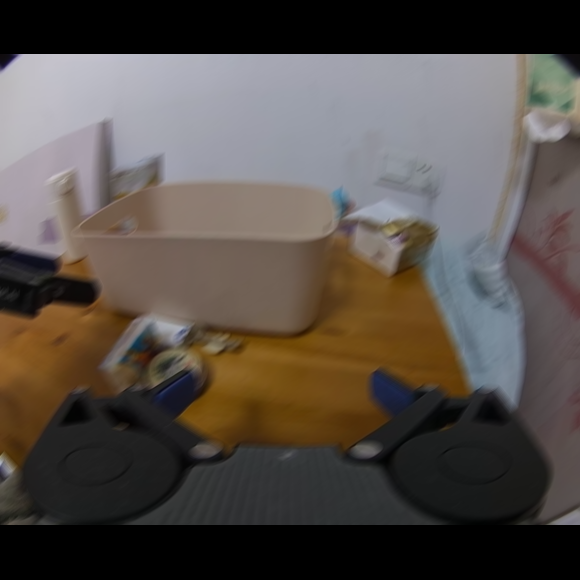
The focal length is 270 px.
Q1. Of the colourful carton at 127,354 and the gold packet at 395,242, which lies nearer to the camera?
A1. The colourful carton.

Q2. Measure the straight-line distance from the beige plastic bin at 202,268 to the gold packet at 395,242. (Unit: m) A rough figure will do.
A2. About 0.30 m.

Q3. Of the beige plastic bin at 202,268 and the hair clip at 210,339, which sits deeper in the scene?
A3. The hair clip.

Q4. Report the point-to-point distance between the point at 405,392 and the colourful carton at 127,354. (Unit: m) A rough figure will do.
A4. About 0.21 m.

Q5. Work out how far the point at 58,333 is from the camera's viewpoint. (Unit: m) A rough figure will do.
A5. About 0.27 m.

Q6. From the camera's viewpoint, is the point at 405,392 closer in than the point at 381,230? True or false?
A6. True.

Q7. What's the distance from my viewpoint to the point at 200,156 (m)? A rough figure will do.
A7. About 0.62 m.

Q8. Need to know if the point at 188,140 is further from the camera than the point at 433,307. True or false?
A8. True.

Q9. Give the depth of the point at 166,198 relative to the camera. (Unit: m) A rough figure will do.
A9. About 0.38 m.

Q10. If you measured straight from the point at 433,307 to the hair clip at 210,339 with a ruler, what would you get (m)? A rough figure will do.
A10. About 0.30 m.

